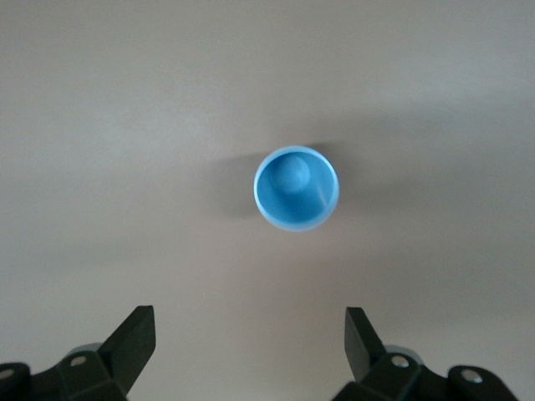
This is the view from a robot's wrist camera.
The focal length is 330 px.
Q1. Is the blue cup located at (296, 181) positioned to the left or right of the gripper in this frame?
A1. right

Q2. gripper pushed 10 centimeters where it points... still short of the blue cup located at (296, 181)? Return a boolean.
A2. true

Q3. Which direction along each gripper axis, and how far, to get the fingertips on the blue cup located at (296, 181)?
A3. 4.2 centimeters to the right, 6.9 centimeters up, 24.3 centimeters forward

